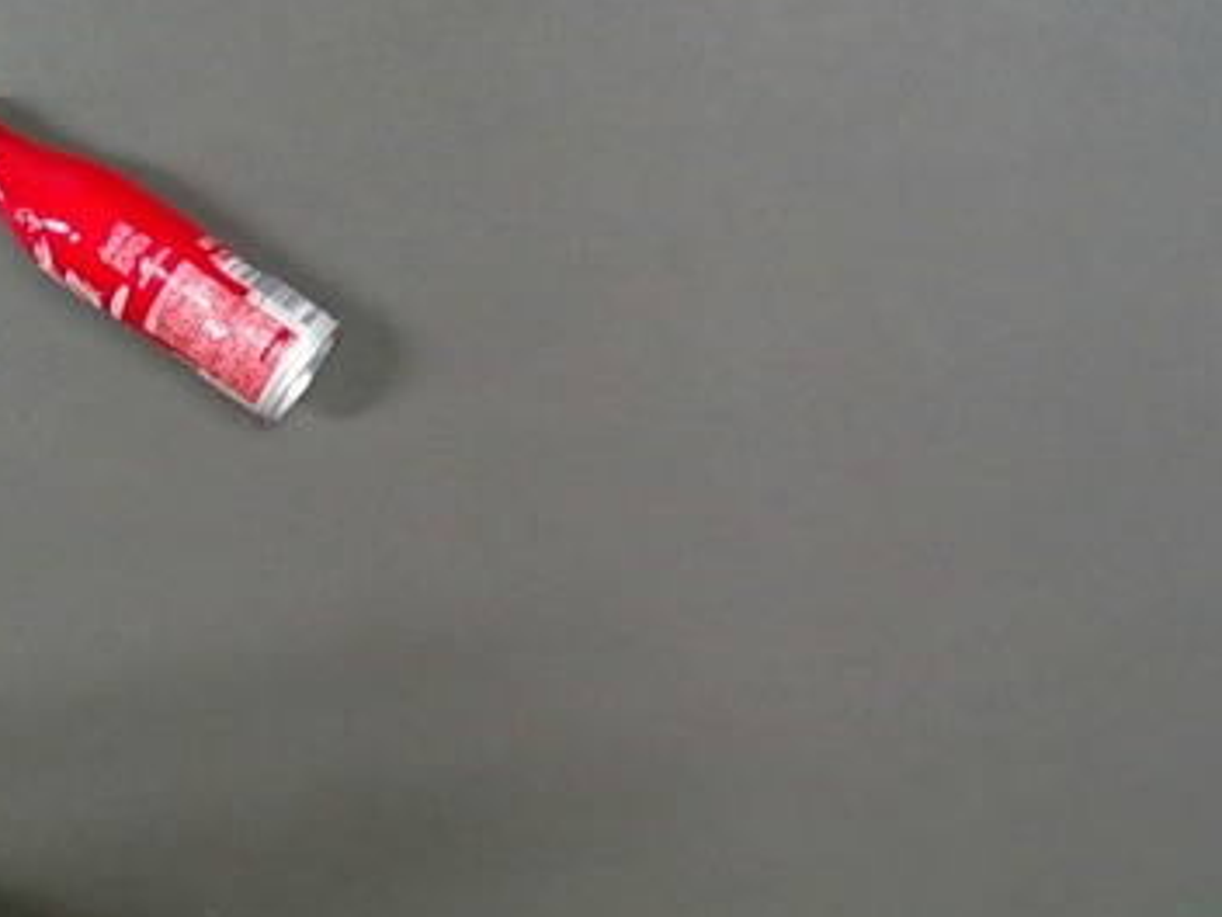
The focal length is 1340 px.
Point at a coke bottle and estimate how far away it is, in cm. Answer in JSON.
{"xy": [85, 220], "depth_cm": 54.2}
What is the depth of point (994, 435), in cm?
61.5
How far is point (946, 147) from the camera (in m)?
0.58
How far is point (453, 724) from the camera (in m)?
0.64
